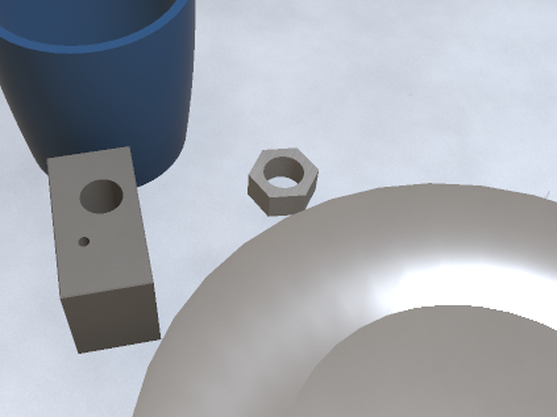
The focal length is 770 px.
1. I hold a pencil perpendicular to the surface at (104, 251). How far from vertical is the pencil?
roughly 0°
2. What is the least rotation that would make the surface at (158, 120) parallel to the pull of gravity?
roughly 4°
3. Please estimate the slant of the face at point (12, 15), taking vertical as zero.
roughly 3°
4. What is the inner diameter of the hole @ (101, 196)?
roughly 0.6 inches
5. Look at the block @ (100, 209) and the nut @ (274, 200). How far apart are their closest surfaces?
roughly 1.9 inches
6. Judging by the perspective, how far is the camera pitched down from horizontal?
roughly 53°
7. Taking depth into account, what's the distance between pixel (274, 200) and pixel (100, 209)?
roughly 2.8 inches
